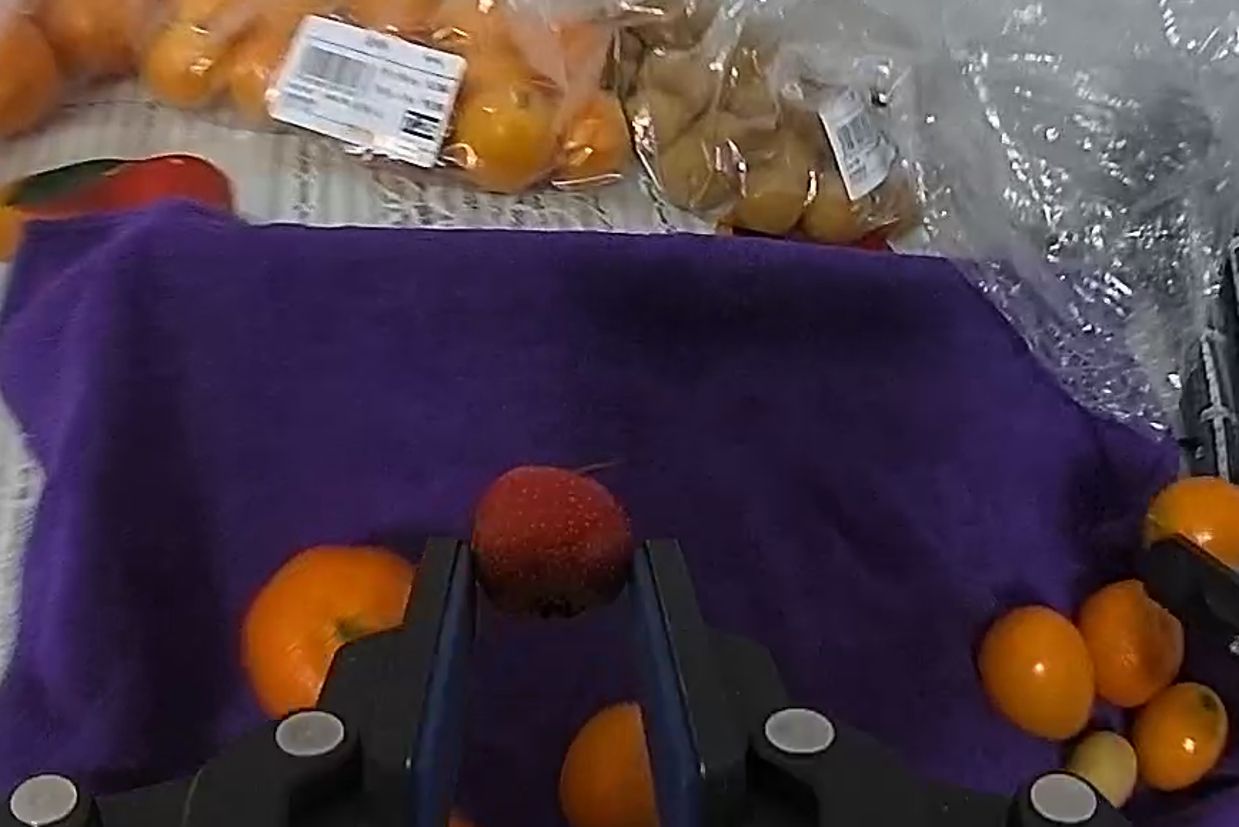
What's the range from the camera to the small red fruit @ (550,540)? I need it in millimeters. 113 mm.
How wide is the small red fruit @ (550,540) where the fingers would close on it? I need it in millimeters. 22 mm.
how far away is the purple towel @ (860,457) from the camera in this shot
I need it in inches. 10.0 in.
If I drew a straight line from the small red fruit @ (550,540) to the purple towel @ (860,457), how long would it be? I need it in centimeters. 17.0 cm.
